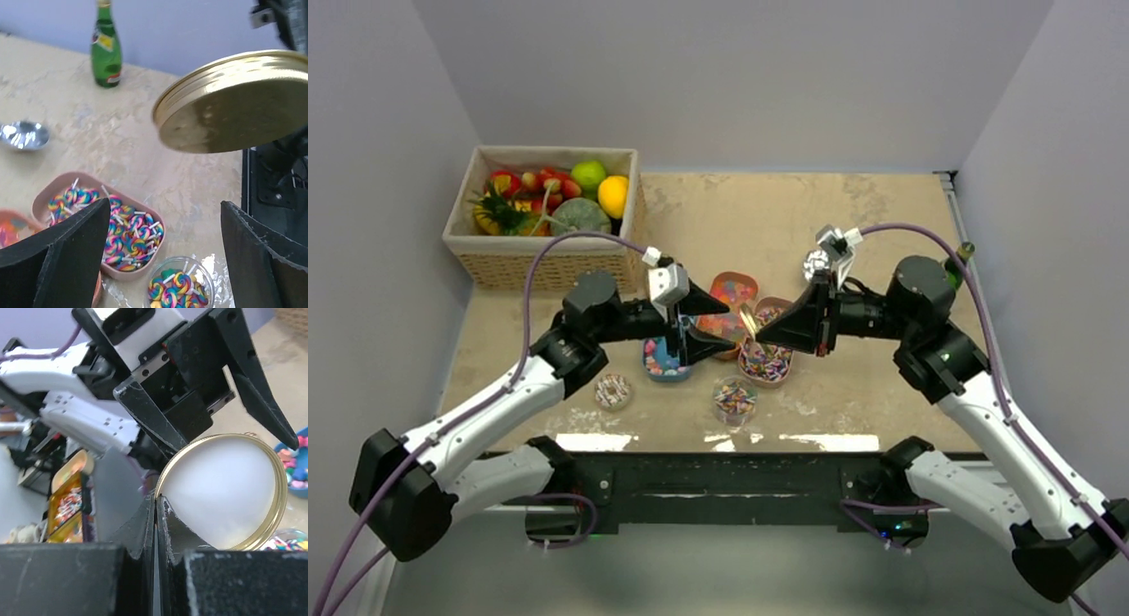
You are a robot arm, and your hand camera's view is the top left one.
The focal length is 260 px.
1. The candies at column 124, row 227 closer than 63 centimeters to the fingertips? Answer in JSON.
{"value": true}
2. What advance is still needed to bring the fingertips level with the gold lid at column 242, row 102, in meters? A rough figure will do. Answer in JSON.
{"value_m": 0.01}
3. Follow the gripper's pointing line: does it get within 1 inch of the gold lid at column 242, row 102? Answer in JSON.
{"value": false}
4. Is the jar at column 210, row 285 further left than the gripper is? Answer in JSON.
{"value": false}
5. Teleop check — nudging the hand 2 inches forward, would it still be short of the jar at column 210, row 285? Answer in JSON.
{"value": false}
